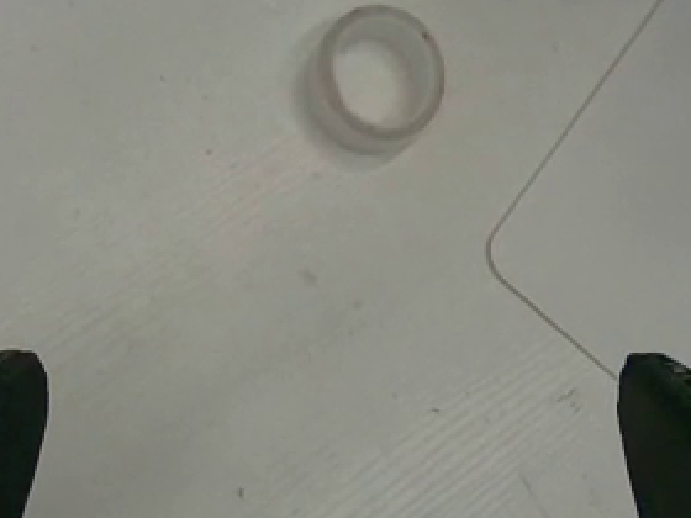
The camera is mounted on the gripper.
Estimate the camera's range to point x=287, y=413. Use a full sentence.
Judging by eye, point x=287, y=413 is 13.1 inches from the camera.
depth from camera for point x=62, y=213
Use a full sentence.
Judging by eye, point x=62, y=213 is 12.7 inches from the camera.
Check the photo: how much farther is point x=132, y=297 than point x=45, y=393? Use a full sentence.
With point x=45, y=393 set to zero depth, point x=132, y=297 sits at 6.7 inches.
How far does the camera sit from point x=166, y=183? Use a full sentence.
Point x=166, y=183 lies at roughly 13.2 inches from the camera.
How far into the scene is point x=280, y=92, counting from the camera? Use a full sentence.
Relative to the camera, point x=280, y=92 sits at a depth of 13.9 inches.
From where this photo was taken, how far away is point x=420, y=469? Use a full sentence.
The distance between the lens and point x=420, y=469 is 13.4 inches.
